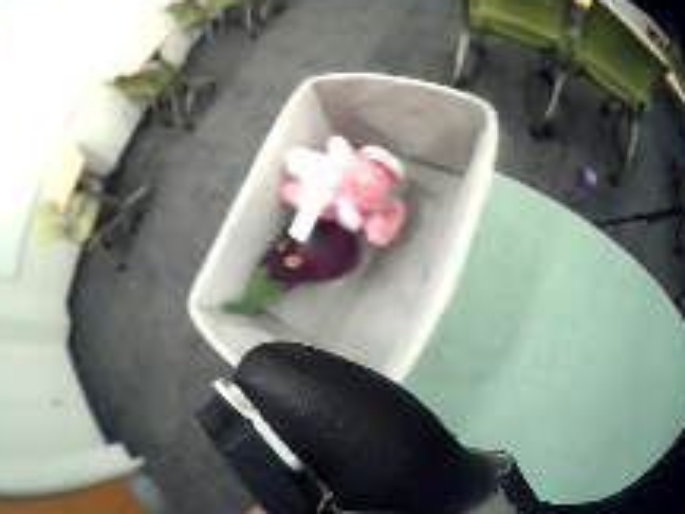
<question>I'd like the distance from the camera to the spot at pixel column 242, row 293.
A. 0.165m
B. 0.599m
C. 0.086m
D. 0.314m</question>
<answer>D</answer>
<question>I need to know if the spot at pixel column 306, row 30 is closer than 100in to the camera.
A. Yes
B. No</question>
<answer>A</answer>
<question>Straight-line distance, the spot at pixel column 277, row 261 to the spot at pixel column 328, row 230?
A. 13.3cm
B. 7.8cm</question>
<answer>B</answer>
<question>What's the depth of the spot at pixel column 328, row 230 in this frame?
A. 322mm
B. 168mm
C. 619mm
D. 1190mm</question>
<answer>A</answer>
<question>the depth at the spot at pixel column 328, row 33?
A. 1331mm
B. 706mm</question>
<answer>A</answer>
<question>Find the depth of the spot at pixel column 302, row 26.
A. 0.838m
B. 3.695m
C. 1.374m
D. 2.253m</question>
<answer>C</answer>
